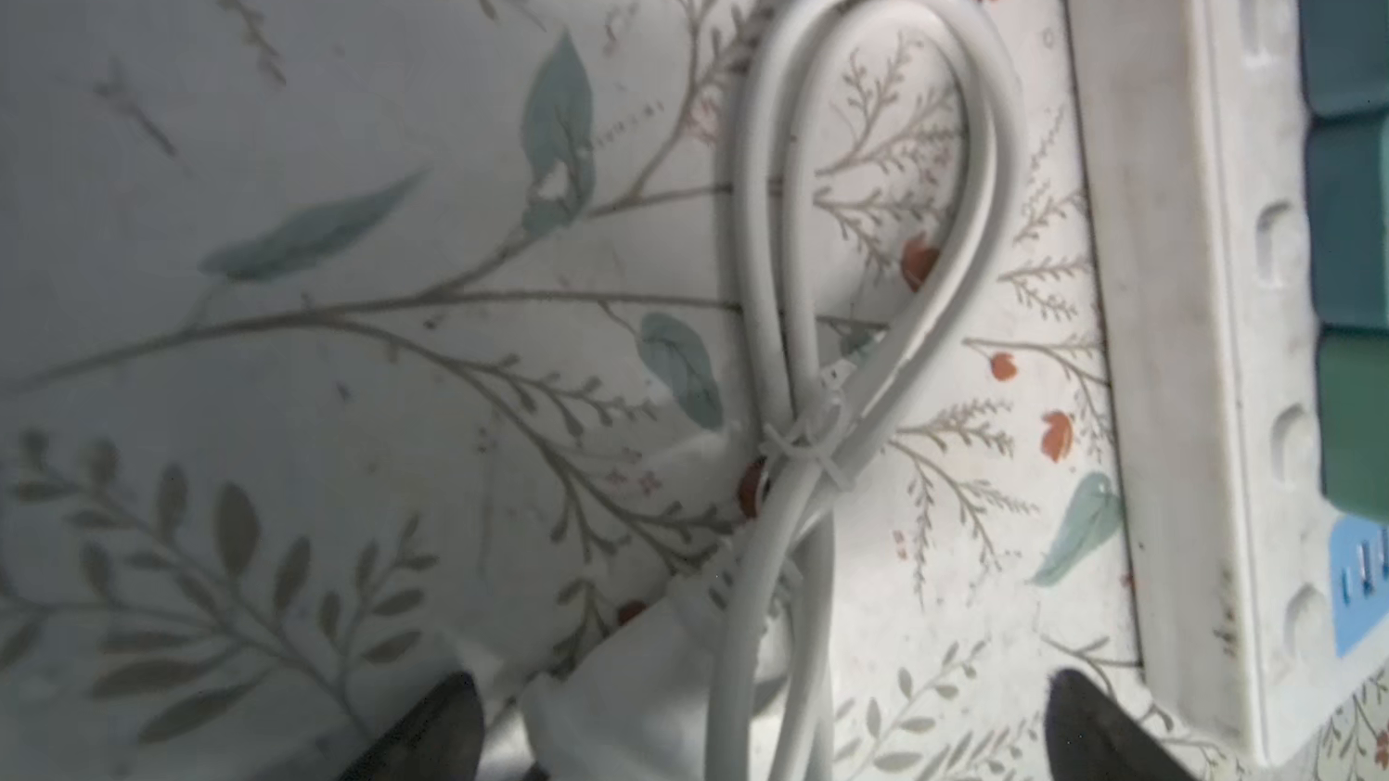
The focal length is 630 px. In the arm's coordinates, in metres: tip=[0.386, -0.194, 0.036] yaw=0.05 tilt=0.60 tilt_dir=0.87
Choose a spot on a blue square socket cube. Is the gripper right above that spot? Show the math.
Blue square socket cube: at (1364, 543)
Going straight down, the gripper lands at: (757, 713)
Error right in the image ≈ 0.166 m
Error up in the image ≈ 0.003 m
Image right, in the arm's axes = (cos(yaw), sin(yaw)) = (cos(0.05), sin(0.05)) = (0.999, 0.050)
Image up, in the arm's axes = (-sin(yaw), cos(yaw)) = (-0.050, 0.999)
Move = error right × image right + error up × image up = 0.166 × (0.999, 0.050) + 0.003 × (-0.050, 0.999) = (0.166, 0.011) m
Target = tip + move = (0.386, -0.194) + (0.166, 0.011) = (0.552, -0.183) m
Distance to move = √(0.166² + 0.011²) = 0.166 m
Lined up (within 0.02 m)? 0.166 ≥ 0.02, so no
